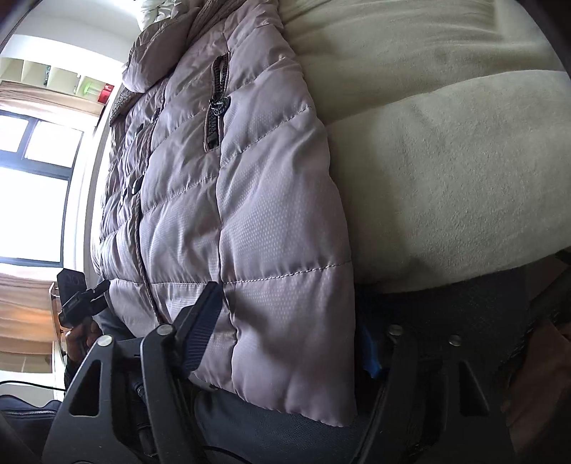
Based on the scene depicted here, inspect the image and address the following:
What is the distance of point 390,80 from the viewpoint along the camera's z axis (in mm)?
104

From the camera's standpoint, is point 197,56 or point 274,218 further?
point 197,56

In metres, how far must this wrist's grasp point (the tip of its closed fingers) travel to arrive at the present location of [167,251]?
0.10

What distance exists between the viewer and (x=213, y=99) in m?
0.17

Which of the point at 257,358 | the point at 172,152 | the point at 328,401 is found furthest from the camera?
the point at 172,152

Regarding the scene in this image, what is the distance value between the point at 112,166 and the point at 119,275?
0.773 feet

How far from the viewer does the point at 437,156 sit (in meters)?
0.08

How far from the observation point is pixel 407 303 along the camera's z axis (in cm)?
8.6

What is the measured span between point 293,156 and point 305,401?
0.12 meters

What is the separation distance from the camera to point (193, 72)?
0.21 metres

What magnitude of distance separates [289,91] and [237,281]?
116mm

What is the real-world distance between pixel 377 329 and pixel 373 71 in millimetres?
153

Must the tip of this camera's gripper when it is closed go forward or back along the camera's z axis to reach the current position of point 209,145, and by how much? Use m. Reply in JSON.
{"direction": "forward", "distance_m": 0.031}

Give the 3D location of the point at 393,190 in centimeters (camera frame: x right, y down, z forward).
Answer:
(5.3, -1.8, 9.1)

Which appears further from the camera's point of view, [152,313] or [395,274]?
[152,313]

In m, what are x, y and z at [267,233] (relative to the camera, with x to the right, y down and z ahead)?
(-0.005, 0.002, 0.101)

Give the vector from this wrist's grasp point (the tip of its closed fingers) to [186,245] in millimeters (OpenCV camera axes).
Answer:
(-72, -24, 27)

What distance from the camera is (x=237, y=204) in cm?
12.3

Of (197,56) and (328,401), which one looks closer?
(328,401)

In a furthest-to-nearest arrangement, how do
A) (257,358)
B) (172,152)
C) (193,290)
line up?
(172,152) > (193,290) > (257,358)

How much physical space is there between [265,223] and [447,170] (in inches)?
3.52

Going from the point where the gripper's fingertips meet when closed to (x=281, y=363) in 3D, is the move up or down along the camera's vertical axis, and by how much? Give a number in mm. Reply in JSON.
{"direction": "down", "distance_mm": 26}

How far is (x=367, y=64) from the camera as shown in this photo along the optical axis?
0.373 ft

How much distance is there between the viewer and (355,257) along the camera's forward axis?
0.326ft

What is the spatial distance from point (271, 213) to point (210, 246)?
0.204ft

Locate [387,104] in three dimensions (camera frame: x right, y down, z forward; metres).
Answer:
(0.062, -0.072, 0.101)

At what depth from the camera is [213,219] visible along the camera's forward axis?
14.4 cm
